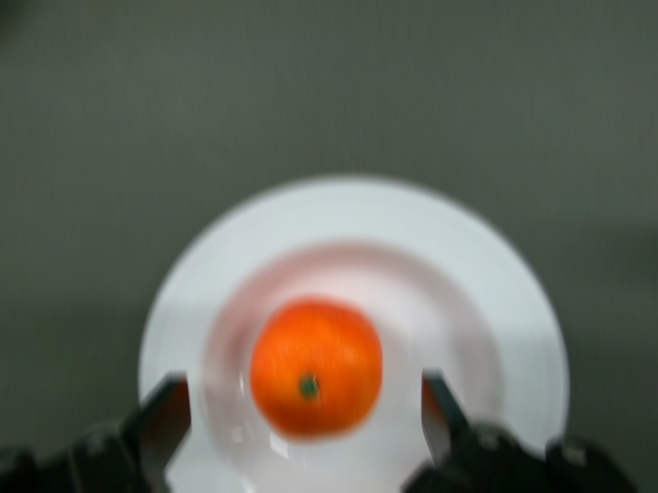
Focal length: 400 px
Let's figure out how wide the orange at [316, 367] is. 6.2 cm
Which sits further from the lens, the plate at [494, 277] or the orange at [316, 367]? the plate
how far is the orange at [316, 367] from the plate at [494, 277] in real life 9.9 cm
